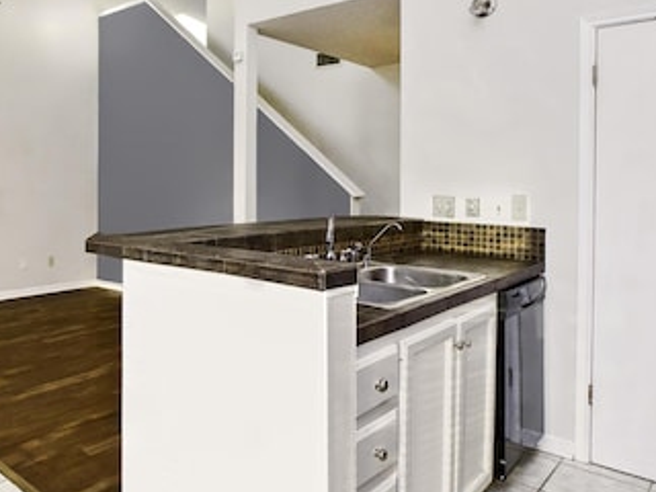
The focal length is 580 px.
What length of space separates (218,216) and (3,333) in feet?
7.01

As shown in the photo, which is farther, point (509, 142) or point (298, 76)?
point (298, 76)

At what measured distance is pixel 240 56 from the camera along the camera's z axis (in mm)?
3865

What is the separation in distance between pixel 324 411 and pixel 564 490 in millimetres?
1721

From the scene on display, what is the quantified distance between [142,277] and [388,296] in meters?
1.18

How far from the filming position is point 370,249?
281cm

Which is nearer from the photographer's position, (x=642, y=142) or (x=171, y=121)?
(x=642, y=142)

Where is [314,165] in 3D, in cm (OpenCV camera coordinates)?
(-13, -67, 476)

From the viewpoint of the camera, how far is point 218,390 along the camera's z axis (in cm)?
159

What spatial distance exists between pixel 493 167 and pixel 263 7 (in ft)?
5.81

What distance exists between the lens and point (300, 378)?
56.7 inches

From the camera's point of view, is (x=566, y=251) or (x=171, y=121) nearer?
(x=566, y=251)

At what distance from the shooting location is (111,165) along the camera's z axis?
6.11 metres

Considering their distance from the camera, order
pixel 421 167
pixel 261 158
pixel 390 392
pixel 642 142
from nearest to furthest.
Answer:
1. pixel 390 392
2. pixel 642 142
3. pixel 421 167
4. pixel 261 158

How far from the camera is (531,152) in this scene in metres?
2.99

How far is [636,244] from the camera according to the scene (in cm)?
282

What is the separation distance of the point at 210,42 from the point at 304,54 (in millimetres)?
1611

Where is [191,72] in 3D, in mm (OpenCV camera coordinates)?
(-1319, -1679, 5379)

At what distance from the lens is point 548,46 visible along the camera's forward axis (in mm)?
2896

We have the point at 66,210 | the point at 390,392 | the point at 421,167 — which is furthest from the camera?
the point at 66,210

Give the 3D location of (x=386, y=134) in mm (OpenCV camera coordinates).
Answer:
(509, -1064, 5613)

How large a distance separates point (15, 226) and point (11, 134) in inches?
37.3

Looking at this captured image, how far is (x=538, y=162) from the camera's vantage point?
9.78 ft
